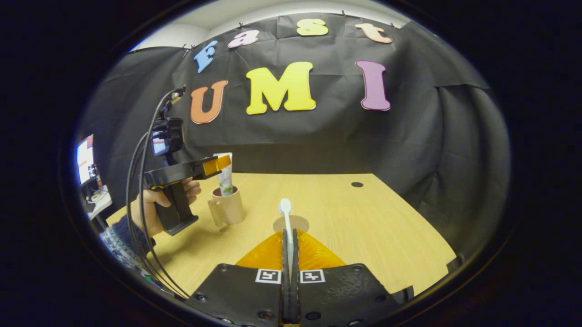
Query: Give me the range from the camera to pixel column 212, row 97. (Unit: cm) Reply in plain English.
Result: Roughly 71.5 cm.
Query: From where the camera sits, does pixel column 234, row 248 lie nearer than pixel column 269, row 156? Answer yes or no.
Result: Yes
Query: Say the depth of pixel column 177, row 109. (Unit: cm) Reply in plain English.
Result: 73.9 cm or so.
Query: So how far away from us is pixel column 205, row 153 in this picture (cm)? Reply in plain English.
Result: Roughly 80.6 cm.
Query: i need the depth for pixel column 226, row 98
(Unit: cm) Reply in plain English.
Result: It's 70.3 cm away.
Query: For this image, is pixel column 245, row 144 less than 30 cm away from the camera? Answer yes or no.
Result: No
Query: Report the point-to-point distance between pixel column 205, row 153 and pixel column 245, row 144. (Unit: cm) Reply in plain English.
Result: Somewhere around 31.2 cm.
Query: How much is the distance from pixel column 226, row 98 to pixel column 234, row 248 (cm)? Reply in plain English.
Result: Somewhere around 84.2 cm.
